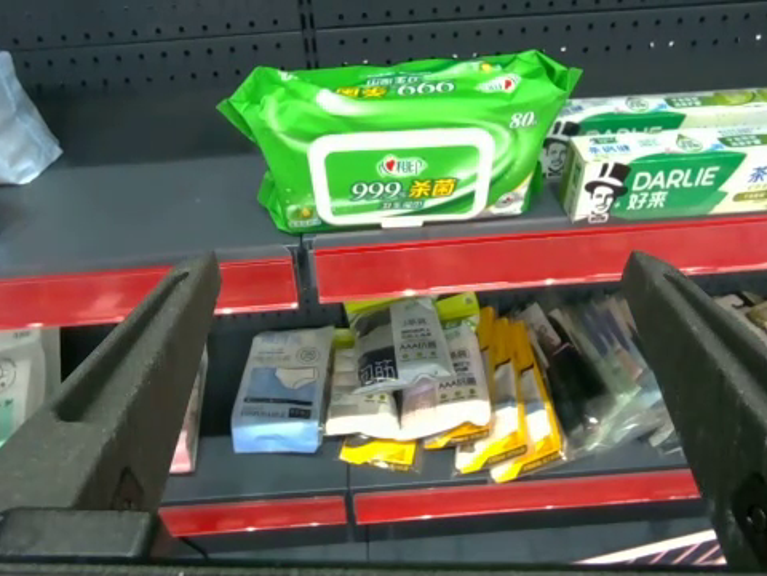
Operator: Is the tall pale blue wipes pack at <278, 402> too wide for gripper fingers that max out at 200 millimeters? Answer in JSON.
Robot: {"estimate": false}
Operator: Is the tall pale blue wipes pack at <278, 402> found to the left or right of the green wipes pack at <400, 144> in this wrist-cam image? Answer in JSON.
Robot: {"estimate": "left"}
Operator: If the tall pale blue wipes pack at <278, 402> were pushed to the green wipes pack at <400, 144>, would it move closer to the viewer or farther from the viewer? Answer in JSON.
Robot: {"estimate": "closer"}
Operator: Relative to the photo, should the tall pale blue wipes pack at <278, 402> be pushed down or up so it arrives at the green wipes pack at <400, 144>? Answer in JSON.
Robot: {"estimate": "up"}
